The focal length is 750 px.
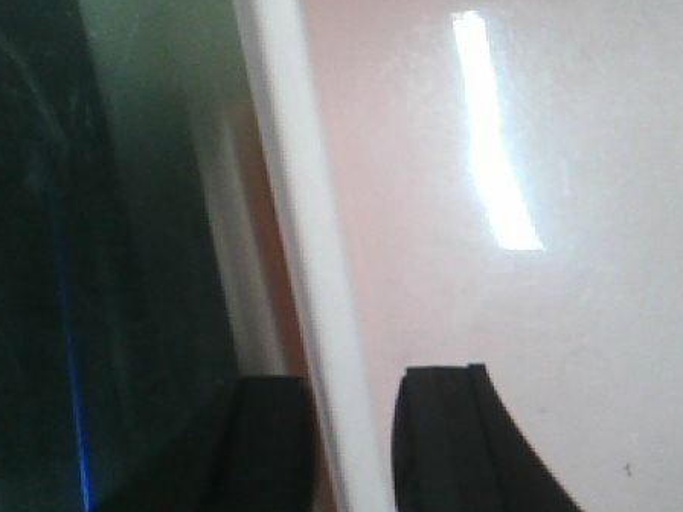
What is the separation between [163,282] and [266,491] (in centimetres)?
13.9

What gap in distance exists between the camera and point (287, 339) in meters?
0.219

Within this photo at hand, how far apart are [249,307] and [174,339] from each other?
0.023 m

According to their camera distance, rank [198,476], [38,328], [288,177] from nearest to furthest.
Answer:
[198,476], [288,177], [38,328]

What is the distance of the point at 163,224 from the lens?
22.0 cm

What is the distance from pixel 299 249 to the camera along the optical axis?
119mm

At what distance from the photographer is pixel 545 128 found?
0.707ft

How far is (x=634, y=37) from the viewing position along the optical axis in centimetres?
22.0

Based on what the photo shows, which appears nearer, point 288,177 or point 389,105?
point 288,177

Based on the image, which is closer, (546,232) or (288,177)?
(288,177)

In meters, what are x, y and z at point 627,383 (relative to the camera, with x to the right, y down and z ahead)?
(0.081, 0.036, 0.216)

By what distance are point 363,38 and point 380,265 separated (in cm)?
6.6

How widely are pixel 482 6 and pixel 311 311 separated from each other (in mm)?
132

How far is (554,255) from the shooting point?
215 millimetres

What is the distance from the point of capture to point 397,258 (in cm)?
21.4

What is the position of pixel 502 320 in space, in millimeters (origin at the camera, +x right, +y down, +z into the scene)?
(45, 18, 212)

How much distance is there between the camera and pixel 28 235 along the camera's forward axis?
0.692 feet

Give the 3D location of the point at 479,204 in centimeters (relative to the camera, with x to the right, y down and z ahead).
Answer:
(3.9, -1.5, 21.4)

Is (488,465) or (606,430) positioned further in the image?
(606,430)

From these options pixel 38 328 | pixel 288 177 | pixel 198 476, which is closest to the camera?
pixel 198 476

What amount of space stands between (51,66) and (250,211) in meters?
0.071

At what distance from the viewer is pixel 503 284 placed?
0.213 meters

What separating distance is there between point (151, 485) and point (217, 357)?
0.444ft
